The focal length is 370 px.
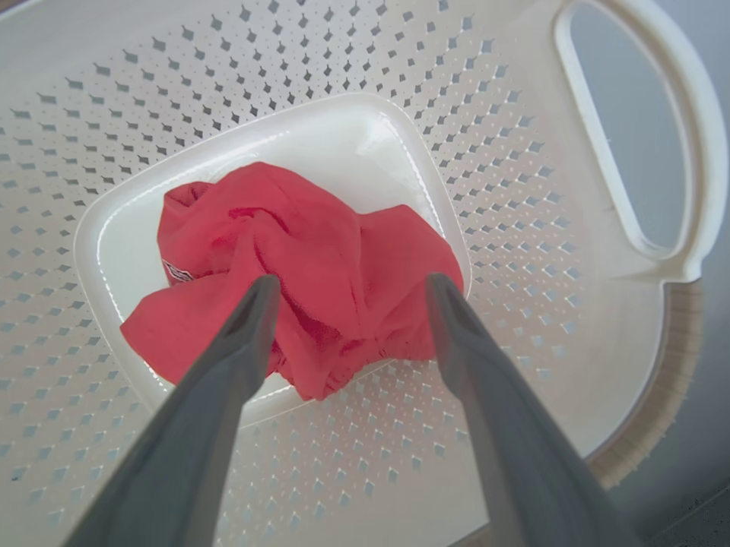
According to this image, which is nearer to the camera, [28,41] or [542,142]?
[28,41]

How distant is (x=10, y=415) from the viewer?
0.517 feet

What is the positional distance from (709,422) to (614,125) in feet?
0.894

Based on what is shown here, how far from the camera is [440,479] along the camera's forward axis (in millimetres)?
174

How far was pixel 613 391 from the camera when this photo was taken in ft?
0.539

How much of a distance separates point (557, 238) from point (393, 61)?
0.446ft

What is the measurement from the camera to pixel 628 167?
11.43 inches

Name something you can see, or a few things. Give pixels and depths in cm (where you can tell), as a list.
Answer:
- cream basket (522,151): 20.4 cm
- red clothes (303,259)

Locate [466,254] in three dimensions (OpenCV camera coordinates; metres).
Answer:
(0.074, -0.014, 0.279)

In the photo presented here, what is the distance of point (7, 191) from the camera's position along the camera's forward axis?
169 mm

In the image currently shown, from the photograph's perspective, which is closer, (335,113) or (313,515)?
(313,515)

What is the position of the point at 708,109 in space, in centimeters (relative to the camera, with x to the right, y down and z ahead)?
(11.2, -5.4, 11.8)

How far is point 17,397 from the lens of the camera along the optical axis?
0.540 ft

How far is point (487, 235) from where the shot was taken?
0.850ft

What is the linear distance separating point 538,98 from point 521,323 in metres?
0.128

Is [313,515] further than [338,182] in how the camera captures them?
No

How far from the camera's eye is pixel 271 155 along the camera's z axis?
0.260m

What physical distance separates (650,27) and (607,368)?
13.7cm
